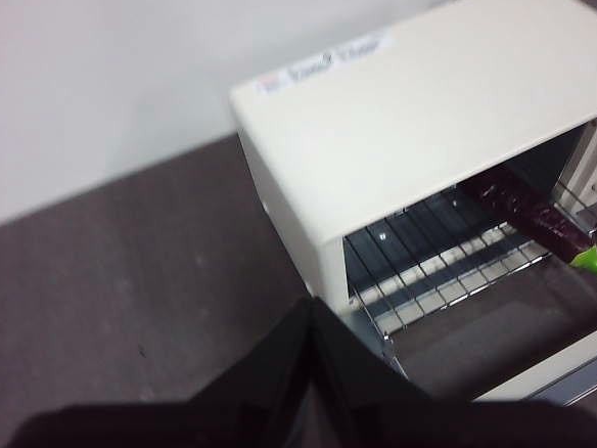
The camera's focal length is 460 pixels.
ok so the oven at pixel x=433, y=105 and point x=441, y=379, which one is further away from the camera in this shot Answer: Point x=441, y=379.
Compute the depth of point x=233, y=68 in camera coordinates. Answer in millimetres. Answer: 643mm.
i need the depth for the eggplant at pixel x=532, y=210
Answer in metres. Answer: 0.434m.
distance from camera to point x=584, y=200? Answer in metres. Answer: 0.509m.
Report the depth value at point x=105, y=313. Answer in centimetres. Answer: 56.8cm.
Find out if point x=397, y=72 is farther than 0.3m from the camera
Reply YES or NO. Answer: YES.
